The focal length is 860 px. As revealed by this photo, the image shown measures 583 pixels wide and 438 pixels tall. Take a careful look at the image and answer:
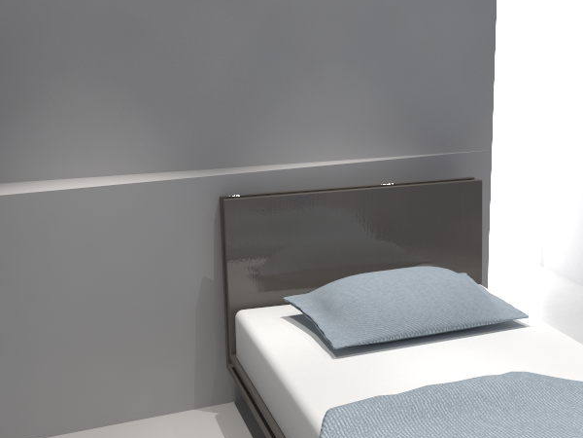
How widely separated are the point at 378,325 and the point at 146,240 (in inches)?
35.7

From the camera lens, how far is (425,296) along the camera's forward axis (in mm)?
2877

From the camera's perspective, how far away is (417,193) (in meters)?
3.31

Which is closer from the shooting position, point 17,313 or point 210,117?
point 17,313

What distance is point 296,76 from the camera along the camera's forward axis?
10.8 feet

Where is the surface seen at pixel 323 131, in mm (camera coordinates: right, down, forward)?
(123, -341, 3379)

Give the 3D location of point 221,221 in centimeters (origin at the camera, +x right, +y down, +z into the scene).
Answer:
(-26, 1, 318)

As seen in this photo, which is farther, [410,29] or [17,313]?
[410,29]

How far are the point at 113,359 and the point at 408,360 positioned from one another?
1.12 m

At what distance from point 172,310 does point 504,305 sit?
1.19m

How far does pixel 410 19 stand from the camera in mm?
3382

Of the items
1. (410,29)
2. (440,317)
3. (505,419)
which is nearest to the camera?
(505,419)

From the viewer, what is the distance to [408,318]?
279 centimetres

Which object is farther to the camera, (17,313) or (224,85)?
(224,85)

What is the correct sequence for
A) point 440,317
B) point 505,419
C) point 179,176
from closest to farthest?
point 505,419 → point 440,317 → point 179,176

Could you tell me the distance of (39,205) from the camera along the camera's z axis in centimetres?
292

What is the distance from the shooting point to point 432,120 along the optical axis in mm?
3503

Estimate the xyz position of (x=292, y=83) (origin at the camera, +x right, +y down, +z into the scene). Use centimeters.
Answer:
(1, -52, 330)

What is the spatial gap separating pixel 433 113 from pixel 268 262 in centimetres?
94

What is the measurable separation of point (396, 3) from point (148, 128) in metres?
1.08

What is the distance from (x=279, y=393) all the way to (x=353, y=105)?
4.21ft

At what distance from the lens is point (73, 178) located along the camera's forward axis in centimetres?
314

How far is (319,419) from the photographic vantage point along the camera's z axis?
2289 mm
